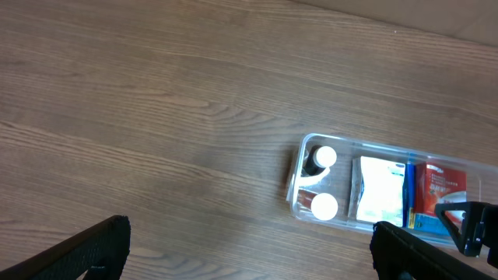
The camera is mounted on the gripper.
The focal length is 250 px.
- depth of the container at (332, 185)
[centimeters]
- Estimated at 47.2 centimetres.
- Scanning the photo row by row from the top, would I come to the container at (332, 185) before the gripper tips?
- Yes.
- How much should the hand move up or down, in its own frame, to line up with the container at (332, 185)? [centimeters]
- You'd move 21.1 centimetres down.
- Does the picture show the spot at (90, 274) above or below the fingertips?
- The spot at (90, 274) appears below the fingertips in the picture.
